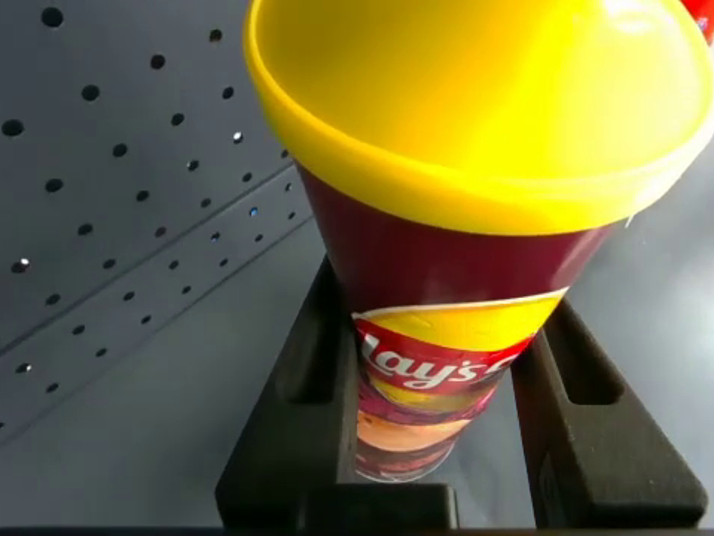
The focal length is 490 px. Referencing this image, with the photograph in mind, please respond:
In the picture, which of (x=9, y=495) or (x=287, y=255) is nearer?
(x=9, y=495)

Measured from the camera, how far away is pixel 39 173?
0.173 metres

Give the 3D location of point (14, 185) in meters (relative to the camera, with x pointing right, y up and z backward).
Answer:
(-0.112, 0.027, -0.170)

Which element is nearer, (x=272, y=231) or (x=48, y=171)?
(x=48, y=171)

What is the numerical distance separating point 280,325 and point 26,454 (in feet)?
0.437

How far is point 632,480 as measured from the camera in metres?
0.061

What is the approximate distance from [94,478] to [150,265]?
0.339 feet

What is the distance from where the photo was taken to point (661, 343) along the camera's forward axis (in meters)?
0.261

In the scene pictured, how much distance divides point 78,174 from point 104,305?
0.250ft

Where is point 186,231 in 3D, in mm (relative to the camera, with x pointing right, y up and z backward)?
(-81, 17, -243)

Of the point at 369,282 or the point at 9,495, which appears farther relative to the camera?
the point at 9,495

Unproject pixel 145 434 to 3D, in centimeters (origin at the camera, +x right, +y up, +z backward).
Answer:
(-10.4, -8.2, -24.9)

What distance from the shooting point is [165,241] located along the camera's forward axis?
0.238m

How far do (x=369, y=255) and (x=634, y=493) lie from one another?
46 millimetres

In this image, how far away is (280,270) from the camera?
11.80 inches

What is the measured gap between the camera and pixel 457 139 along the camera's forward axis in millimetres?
50

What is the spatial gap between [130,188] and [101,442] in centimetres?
12.9

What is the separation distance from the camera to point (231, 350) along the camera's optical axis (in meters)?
0.272

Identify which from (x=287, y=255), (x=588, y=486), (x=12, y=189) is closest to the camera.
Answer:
(x=588, y=486)

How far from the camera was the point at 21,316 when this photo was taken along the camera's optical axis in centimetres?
20.8

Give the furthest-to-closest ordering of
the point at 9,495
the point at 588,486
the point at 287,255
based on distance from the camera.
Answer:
the point at 287,255 → the point at 9,495 → the point at 588,486

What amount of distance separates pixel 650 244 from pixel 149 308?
0.995 feet

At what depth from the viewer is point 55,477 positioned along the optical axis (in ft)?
0.780
